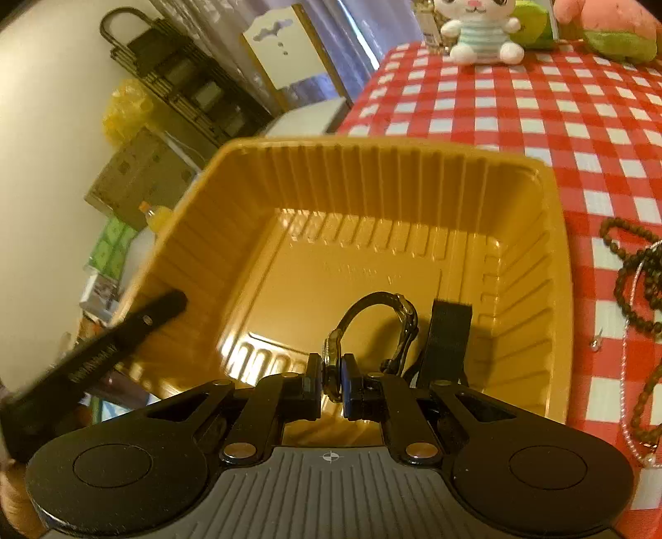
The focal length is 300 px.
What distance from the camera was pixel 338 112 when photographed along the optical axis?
1.229 metres

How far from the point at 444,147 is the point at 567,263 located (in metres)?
0.114

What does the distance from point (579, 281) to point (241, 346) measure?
0.844 feet

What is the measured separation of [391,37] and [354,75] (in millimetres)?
321

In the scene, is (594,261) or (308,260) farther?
(308,260)

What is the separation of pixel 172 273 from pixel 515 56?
49.6cm

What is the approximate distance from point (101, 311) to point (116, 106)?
1103mm

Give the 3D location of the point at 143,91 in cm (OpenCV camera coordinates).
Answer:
(-103.0, -99.9, 127.1)

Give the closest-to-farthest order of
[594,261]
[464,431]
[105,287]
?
[464,431] → [594,261] → [105,287]

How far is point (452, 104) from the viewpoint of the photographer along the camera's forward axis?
1.090 ft

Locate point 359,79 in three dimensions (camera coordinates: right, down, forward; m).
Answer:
(0.152, -1.016, 1.434)

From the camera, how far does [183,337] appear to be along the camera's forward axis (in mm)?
216

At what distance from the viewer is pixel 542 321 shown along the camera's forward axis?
0.127 meters

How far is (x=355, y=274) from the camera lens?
0.777 feet

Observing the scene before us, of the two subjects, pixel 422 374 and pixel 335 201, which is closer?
pixel 422 374

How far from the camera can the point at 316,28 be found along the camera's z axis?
120.7 centimetres

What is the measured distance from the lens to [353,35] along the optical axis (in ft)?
3.942

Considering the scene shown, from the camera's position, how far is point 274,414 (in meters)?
0.069

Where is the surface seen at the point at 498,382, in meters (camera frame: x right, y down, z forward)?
(0.097, 0.064, 0.152)

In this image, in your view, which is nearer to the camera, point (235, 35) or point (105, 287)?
point (105, 287)

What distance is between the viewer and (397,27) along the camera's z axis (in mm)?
1091

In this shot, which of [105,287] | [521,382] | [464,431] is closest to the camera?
[464,431]

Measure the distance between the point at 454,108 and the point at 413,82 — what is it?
118 millimetres
